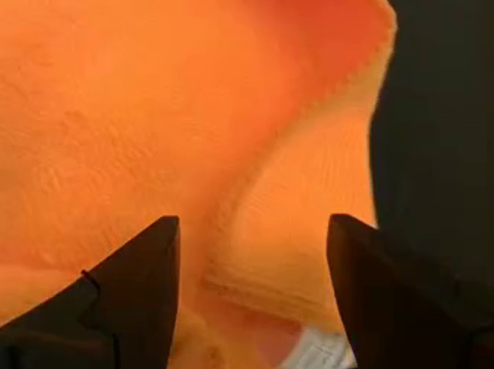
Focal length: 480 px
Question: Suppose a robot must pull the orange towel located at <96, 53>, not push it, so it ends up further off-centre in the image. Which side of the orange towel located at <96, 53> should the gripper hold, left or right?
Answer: left

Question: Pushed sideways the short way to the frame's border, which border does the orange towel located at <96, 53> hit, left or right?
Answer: left

